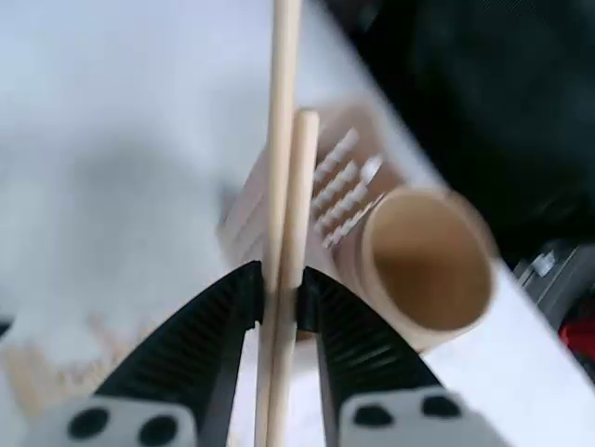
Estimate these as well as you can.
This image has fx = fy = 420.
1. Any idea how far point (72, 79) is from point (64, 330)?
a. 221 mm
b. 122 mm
a
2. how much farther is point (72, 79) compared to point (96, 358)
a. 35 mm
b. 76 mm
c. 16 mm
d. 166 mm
b
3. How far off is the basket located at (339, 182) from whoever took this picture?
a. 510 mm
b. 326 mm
b
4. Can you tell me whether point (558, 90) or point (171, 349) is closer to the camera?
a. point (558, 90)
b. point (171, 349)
b
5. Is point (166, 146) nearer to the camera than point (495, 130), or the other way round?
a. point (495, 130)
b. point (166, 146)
b
